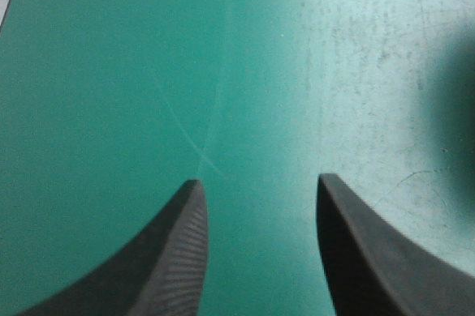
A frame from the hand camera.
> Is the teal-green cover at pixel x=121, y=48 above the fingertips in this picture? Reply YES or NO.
YES.
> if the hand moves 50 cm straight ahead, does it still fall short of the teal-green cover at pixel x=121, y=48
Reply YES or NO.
NO
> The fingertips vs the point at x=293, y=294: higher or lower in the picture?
The fingertips are higher in the picture.
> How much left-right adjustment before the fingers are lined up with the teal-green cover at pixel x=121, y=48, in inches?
I'd say 4.4 in to the left.
